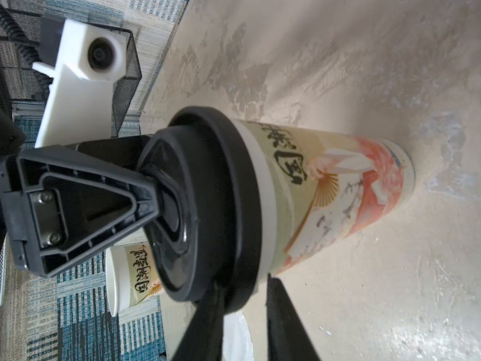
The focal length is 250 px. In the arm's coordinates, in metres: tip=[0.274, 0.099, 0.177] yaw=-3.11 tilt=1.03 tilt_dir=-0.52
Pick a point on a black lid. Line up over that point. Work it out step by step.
Black lid: at (205, 234)
Going straight down, the gripper lands at: (247, 296)
Gap right in the picture ≈ -0.003 m
Gap up in the picture ≈ 0.023 m
Picture right, in the arm's axes = (cos(yaw), sin(yaw)) = (cos(-3.11), sin(-3.11)) = (-1.000, -0.032)
Picture up, in the arm's axes = (-sin(yaw), cos(yaw)) = (0.032, -1.000)
Move = gap right × picture right + gap up × picture up = -0.003 × (-1.000, -0.032) + 0.023 × (0.032, -1.000) = (0.004, -0.023) m
Target = tip + move = (0.274, 0.099) + (0.004, -0.023) = (0.278, 0.076) m
Length of the move = √(0.004² + (-0.023)²) = 0.023 m
Lined up before moving (within 0.02 m)? 0.023 ≥ 0.02, so no
